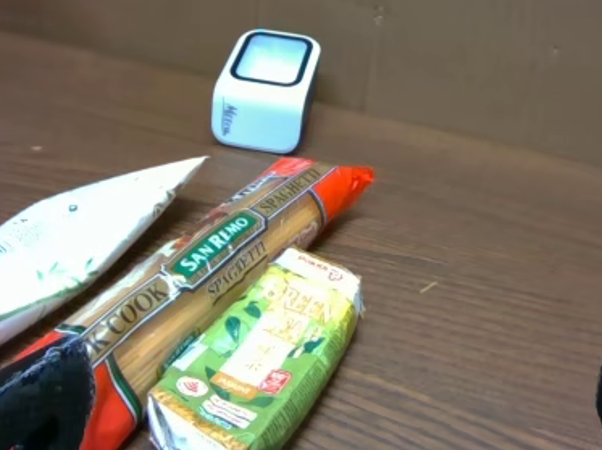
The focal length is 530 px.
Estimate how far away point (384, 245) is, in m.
0.409
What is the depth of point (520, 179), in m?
0.529
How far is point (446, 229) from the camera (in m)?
0.439
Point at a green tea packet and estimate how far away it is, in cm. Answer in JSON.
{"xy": [234, 395], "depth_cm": 24.4}
